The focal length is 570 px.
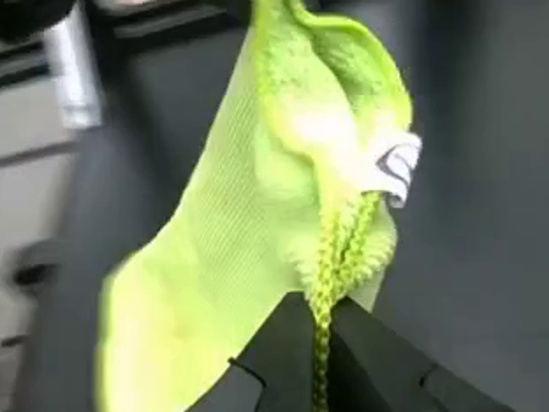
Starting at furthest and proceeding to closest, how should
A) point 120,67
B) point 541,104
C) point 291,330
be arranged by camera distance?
point 120,67, point 541,104, point 291,330

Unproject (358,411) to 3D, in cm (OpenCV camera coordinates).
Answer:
(1.1, 2.7, 7.5)

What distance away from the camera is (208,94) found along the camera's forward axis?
0.485 m

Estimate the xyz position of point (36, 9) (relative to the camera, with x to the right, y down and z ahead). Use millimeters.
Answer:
(-86, -71, 203)

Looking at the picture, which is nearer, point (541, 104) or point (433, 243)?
point (433, 243)

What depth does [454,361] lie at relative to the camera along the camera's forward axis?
28.1 cm

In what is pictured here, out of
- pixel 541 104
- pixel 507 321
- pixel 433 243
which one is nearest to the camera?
pixel 507 321

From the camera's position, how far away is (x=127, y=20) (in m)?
0.597

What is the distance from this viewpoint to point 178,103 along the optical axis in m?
0.488

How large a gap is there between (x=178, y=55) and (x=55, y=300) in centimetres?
27.3

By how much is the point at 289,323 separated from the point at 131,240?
12.45 inches

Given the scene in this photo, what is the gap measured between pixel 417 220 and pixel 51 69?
43.0cm

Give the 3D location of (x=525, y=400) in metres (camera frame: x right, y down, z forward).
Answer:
(0.114, 0.089, 0.261)

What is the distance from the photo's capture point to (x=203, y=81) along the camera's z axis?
50.0cm

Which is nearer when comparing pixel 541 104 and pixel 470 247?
pixel 470 247

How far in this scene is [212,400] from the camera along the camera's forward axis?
6.4cm

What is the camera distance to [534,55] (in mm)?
420

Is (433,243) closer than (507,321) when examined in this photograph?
No

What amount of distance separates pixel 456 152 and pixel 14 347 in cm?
30.6

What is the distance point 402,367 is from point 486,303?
0.246 m

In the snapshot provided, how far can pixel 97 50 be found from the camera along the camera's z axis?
1.826 feet

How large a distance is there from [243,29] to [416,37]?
165 mm

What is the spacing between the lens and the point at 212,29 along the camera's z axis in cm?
55.8
